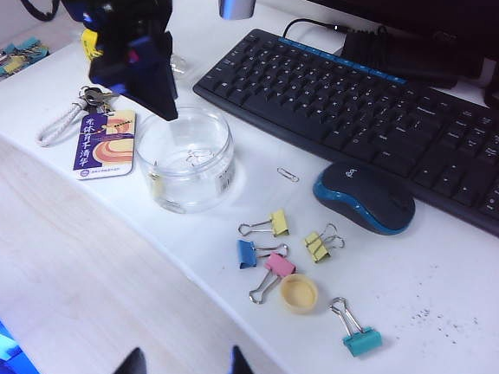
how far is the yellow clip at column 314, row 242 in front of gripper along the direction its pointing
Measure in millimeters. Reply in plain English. The forward distance from the fingertips along the gripper's axis to the yellow clip at column 314, row 242 is 234 mm.
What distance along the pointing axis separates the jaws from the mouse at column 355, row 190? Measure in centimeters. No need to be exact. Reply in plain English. The approach-axis offset between the TCP and the mouse at column 355, row 190 is 26 cm.
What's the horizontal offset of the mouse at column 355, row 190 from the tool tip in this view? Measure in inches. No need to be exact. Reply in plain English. To line the gripper up with the mouse at column 355, row 190, it needs to move 5 in to the right.
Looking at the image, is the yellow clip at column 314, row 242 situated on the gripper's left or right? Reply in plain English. Aligning the TCP with the yellow clip at column 314, row 242 requires a shift to the right.
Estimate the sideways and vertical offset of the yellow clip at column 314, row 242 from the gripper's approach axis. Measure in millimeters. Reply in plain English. The alignment correction needed for the yellow clip at column 314, row 242 in the tool frame is 87 mm to the right and 147 mm down.
